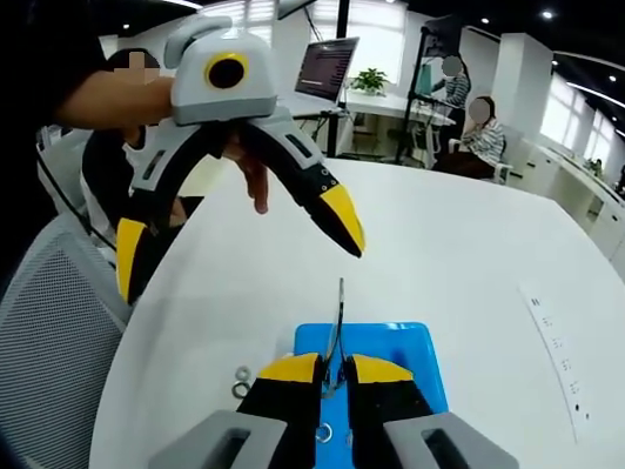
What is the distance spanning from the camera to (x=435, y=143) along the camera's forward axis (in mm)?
2025

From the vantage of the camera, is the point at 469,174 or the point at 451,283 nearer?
the point at 451,283

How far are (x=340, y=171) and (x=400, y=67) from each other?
387.6 centimetres

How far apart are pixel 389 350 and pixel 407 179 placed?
479 millimetres

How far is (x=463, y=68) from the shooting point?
4.314 feet

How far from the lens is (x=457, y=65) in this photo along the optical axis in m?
1.276

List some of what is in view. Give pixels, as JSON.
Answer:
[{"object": "tweezers", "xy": [338, 310]}]

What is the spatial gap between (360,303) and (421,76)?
5.846 ft

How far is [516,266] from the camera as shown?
34.3 cm

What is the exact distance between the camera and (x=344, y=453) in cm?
15.0

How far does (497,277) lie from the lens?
1.055 feet

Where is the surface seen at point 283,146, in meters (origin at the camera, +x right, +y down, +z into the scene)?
(-0.022, -0.063, 0.170)

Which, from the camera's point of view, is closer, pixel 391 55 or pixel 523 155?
pixel 523 155

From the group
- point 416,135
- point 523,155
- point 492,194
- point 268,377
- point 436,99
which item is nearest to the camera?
point 268,377

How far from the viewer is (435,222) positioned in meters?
0.439

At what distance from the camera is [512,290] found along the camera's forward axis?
0.975 feet

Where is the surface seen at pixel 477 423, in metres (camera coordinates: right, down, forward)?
(0.162, 0.194, 0.154)

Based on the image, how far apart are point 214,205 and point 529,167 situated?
4.282m
